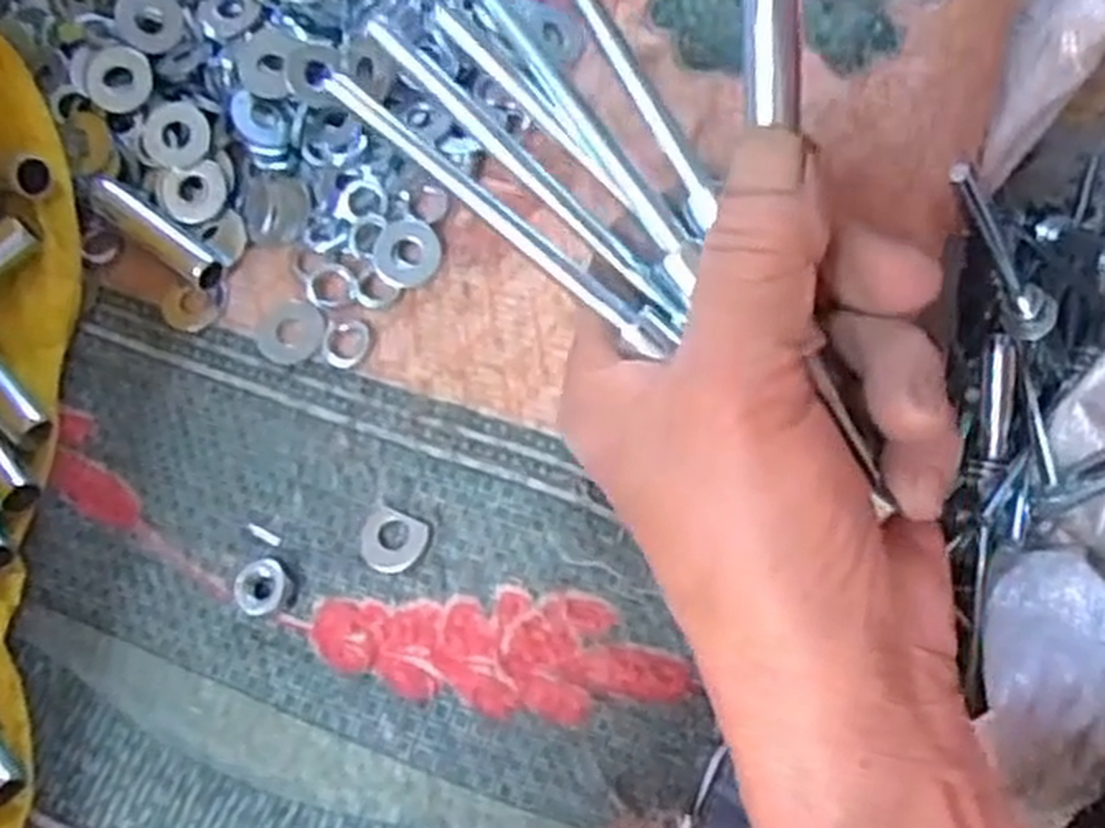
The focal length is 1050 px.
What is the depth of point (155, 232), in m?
0.288
